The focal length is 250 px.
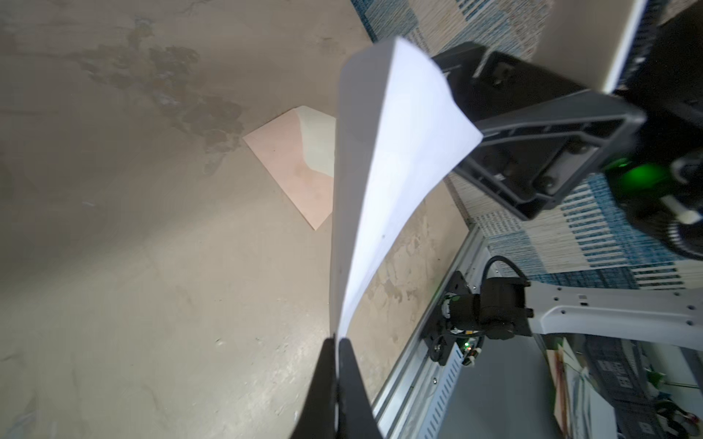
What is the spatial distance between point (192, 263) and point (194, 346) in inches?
3.12

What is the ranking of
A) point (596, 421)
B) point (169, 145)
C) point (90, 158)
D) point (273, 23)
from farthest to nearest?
point (596, 421), point (273, 23), point (169, 145), point (90, 158)

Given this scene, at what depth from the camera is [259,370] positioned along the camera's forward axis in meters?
0.277

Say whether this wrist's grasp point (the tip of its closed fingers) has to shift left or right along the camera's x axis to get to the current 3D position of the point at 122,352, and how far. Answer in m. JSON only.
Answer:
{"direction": "left", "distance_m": 0.189}

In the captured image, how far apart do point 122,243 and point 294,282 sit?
0.186 metres

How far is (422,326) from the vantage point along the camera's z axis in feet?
1.498

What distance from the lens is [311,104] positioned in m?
0.445

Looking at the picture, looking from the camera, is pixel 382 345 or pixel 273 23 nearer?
pixel 382 345

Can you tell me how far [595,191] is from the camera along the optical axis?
527 mm

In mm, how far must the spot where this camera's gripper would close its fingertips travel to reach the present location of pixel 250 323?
227

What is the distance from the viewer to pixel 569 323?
1.154 ft

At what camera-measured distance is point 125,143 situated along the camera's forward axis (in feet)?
0.861

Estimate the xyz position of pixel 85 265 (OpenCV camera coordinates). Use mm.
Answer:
(-224, 45, 219)

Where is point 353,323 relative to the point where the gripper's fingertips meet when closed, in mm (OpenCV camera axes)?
(24, 105, 273)

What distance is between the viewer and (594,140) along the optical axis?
0.120 m

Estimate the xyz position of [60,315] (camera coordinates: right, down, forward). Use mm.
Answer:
(-228, 81, 202)

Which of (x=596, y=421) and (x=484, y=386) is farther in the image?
(x=596, y=421)

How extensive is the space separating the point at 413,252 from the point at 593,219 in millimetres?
423

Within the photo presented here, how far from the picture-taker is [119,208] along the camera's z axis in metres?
0.244

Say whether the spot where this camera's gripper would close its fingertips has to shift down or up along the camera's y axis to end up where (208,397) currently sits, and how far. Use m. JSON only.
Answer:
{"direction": "down", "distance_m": 0.122}

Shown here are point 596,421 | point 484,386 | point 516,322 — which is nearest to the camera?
point 516,322

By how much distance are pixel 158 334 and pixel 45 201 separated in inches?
5.81

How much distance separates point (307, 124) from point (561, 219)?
62.7 centimetres

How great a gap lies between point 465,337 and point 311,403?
1.892 feet

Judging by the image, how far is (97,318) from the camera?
0.215 m

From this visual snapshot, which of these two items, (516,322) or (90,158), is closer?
(90,158)

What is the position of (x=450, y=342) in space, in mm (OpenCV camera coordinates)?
(219, 236, 476)
